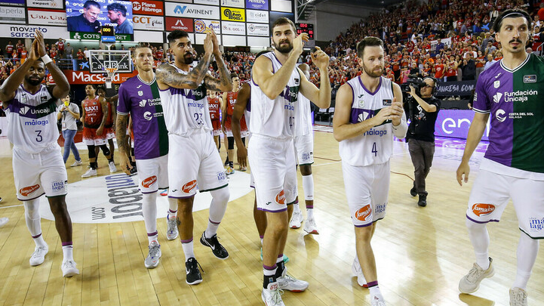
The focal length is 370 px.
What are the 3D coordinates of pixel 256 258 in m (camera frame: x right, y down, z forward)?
(-0.16, 1.14, 3.98)

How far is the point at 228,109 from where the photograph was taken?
9.17 m

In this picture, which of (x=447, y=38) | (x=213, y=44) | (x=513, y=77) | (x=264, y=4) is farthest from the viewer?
(x=264, y=4)

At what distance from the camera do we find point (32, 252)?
4332 mm

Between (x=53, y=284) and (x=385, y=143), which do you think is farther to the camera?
(x=53, y=284)

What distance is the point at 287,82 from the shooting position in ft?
8.93

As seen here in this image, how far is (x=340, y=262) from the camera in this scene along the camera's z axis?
150 inches

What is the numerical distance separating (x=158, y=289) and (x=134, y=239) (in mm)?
1484

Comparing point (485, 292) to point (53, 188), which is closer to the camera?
point (485, 292)

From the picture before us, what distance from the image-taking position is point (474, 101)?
118 inches

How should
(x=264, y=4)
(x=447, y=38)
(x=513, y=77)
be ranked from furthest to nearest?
1. (x=264, y=4)
2. (x=447, y=38)
3. (x=513, y=77)

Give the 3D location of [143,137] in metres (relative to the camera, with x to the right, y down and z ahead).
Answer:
(-1.43, -0.18, 4.12)

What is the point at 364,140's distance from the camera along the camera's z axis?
2879 millimetres

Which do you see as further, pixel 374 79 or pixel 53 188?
pixel 53 188

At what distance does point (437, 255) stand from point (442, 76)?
1260 cm

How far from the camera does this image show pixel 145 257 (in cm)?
413

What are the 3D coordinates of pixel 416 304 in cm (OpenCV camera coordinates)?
(117, 122, 299)

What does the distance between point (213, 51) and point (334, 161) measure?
22.2 ft

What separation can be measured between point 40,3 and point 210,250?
1042 inches

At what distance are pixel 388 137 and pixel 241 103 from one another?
156 cm

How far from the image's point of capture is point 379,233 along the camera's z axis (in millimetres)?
4542

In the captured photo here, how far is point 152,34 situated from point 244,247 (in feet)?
84.9

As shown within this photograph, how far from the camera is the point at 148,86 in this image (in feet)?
13.7
